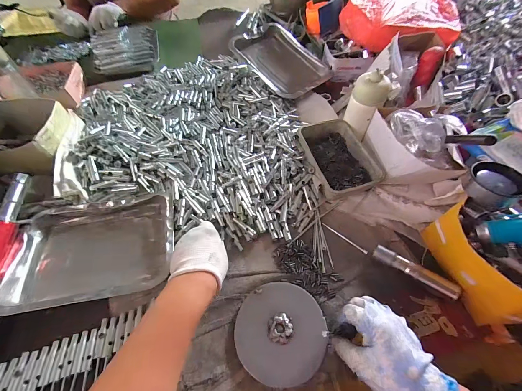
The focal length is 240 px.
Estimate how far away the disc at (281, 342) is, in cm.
34.2
